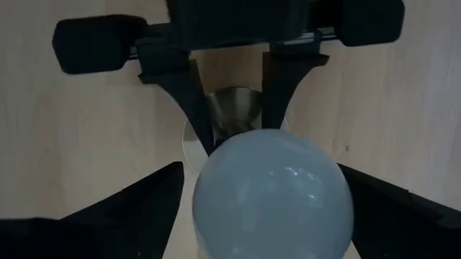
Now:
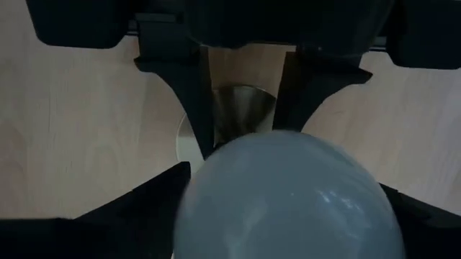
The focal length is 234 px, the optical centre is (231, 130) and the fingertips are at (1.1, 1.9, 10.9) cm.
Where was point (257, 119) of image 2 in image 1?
[252, 116]
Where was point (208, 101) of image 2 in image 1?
[204, 103]
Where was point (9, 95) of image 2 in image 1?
[44, 123]
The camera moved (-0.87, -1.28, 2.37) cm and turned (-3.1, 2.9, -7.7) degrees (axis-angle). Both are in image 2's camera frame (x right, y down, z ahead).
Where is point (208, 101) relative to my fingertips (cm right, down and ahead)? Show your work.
In image 1: (204, 103)
Lens distortion: small
With the camera's turn undone = (204, 103) rotated by (3.1, -2.9, 7.7) degrees = (196, 86)
Shift in y = 86 - 101 = -15 px
Pixels from centre = 86 - 130 = -44 px
Depth = (focal length * move down - pixels from centre * move ahead) / shift = (234 * (-1.28) - (-44) * 2.37) / (-15) = (-299.52 - (-104.28)) / (-15) = -195.24 / (-15) = 13.0 cm
Right of the camera = (x - centre x) * depth / focal length = (208 - 231) * 13.0 / 234 = -1.3 cm
Down from the camera = (y - centre y) * depth / focal length = (101 - 130) * 13.0 / 234 = -1.6 cm
Offset = (right, down, depth) - fingertips = (-1.3, -1.6, 13.0) - (1.1, 1.9, 10.9) = (-2.4, -3.5, 2.1) cm
Between the fingers? no
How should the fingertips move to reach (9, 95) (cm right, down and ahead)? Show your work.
In image 1: (44, 123)
Lens distortion: small
With the camera's turn undone = (44, 123) rotated by (3.1, -2.9, 7.7) degrees = (26, 83)
Shift in x = 26 - 9 = 17 px
Pixels from centre = 26 - 231 = -205 px
Depth = (focal length * move right - pixels from centre * move ahead) / shift = (234 * (-0.87) - (-205) * 2.37) / 17 = (-203.58 - (-485.85)) / 17 = 282.27 / 17 = 16.6 cm
Right of the camera ≈ -15.9 cm
Down from the camera ≈ -2.6 cm
Offset = (right, down, depth) - fingertips = (-15.9, -2.6, 16.6) - (1.1, 1.9, 10.9) = (-17.0, -4.5, 5.7) cm
Between the fingers? no
